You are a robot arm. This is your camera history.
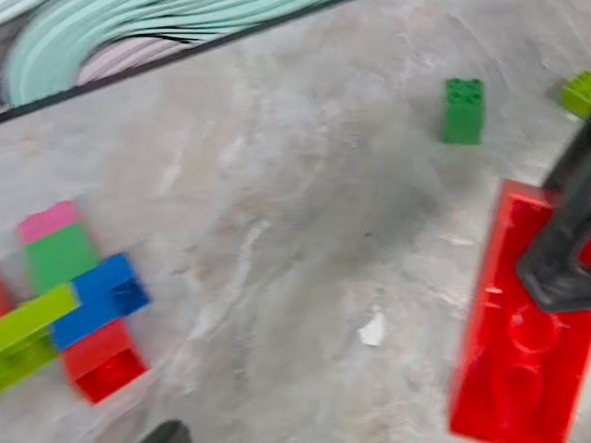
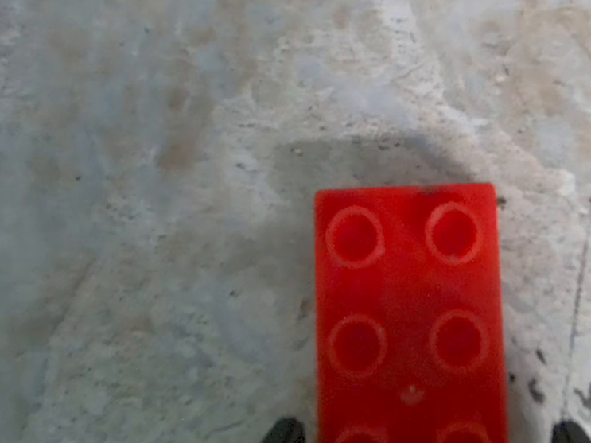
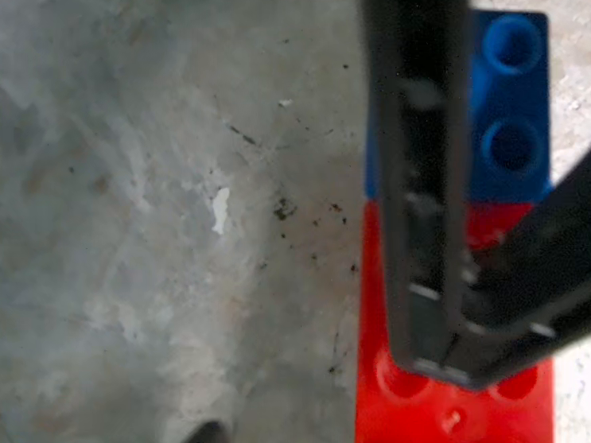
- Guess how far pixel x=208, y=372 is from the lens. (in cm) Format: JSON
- {"answer_cm": 15.6}
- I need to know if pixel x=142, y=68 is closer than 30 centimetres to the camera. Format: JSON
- {"answer": true}
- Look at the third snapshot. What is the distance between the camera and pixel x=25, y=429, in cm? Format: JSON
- {"answer_cm": 16.5}
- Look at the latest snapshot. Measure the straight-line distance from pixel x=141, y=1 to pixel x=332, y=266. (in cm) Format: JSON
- {"answer_cm": 8.9}
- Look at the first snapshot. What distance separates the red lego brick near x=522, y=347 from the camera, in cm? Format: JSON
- {"answer_cm": 14.2}
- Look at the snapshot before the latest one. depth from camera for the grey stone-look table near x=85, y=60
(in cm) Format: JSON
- {"answer_cm": 12.8}
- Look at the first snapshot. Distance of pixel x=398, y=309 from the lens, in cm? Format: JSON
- {"answer_cm": 35.4}
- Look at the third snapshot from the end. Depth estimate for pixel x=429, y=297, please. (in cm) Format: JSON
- {"answer_cm": 35.5}
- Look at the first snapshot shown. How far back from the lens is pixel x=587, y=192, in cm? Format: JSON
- {"answer_cm": 11.7}
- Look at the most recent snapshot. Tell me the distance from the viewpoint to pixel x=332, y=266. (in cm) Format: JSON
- {"answer_cm": 14.9}
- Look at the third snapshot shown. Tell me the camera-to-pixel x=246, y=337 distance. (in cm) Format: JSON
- {"answer_cm": 15.4}
